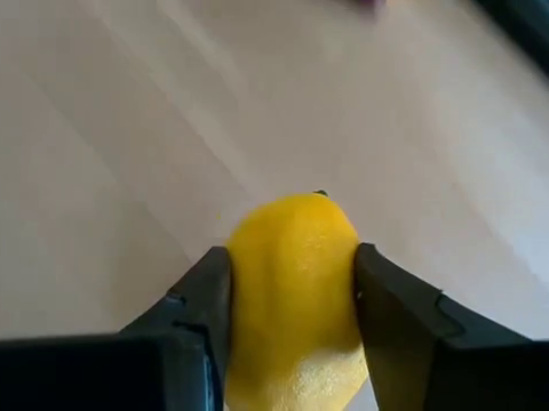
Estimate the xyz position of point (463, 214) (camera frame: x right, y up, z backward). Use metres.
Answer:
(0.109, -0.005, -0.220)

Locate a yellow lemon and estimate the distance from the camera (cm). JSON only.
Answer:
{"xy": [294, 299], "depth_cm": 9.1}

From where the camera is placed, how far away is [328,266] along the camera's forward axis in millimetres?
96

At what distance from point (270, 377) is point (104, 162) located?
152 millimetres

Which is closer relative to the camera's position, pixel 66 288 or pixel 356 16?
pixel 66 288

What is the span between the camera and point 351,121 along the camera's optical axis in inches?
8.62

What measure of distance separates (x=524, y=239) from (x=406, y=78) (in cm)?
11.8

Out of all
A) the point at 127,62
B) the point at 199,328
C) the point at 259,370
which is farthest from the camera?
the point at 127,62

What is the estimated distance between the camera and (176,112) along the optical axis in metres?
0.20

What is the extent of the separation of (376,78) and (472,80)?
6.3 centimetres

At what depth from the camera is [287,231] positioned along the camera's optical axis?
9.8 cm

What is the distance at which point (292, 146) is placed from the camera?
0.691 feet

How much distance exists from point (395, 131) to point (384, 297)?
164mm

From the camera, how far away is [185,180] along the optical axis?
0.650 feet

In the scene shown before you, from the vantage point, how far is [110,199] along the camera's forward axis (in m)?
0.19

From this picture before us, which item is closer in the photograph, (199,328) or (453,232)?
(199,328)

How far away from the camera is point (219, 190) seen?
0.20m

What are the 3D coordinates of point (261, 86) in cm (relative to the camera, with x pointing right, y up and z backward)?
(-0.8, 6.9, -21.4)
